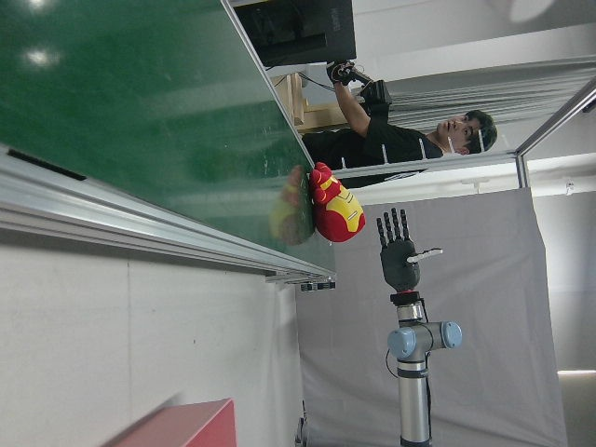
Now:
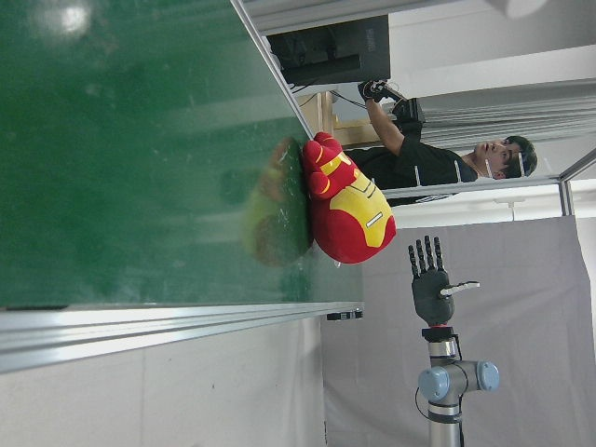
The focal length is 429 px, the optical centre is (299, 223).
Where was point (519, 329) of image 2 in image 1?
[481, 294]
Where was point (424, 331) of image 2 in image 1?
[392, 296]
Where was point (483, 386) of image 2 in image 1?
[447, 343]
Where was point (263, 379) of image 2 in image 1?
[241, 342]
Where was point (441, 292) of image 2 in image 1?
[408, 260]
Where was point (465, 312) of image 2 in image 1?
[432, 281]
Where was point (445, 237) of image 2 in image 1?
[411, 211]
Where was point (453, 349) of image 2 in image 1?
[420, 312]
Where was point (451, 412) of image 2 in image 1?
[418, 367]
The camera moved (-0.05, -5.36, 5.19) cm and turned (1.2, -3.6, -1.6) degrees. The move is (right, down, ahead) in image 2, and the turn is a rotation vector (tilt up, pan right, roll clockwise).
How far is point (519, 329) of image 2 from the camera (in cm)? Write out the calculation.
Match in image 1: (481, 294)
Lens distortion: small
With the camera's turn undone = (481, 294) rotated by (-1.2, 3.6, 1.6) degrees = (512, 311)
Shift in y = 311 - 329 = -18 px
Pixels from centre = 311 - 223 = 88 px
Depth = (focal length * move down - pixels from centre * move ahead) / shift = (429 * (-5.36) - 88 * 5.19) / (-18) = (-2299.44 - 456.72) / (-18) = -2756.16 / (-18) = 153.1 cm
